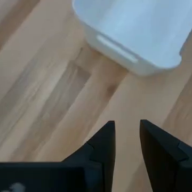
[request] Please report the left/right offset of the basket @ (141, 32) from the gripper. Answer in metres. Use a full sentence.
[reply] The lateral shift required before the jaws line up with the basket @ (141, 32) is 0.038 m to the right.
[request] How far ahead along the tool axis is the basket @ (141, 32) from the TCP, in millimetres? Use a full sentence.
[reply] Along the gripper's pointing direction, the basket @ (141, 32) lies ahead of the fingertips by 194 mm.
